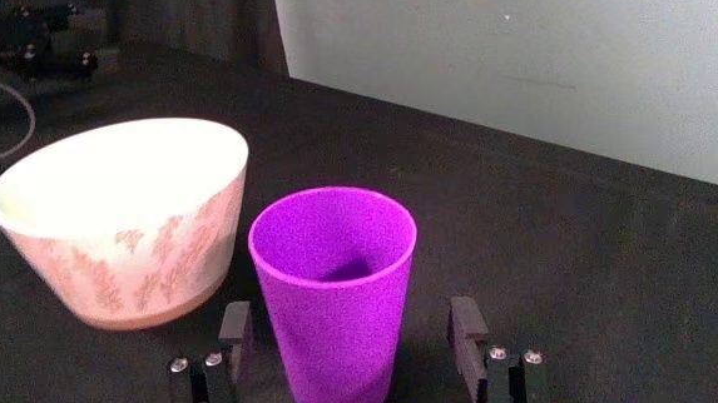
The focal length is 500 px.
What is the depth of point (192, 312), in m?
0.27
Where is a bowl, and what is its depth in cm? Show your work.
Pixel: (130, 258)
Edge pixels: (19, 253), (242, 198)
Size in the image = √((242 - 19)² + (253 - 198)²) = 230 px
Physical size ≈ 10.6 cm
Depth = focal length · physical size / size in the image = 500 · 10.6 / 230 = 23.0 cm
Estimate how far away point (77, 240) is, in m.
0.21
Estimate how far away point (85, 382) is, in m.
0.23
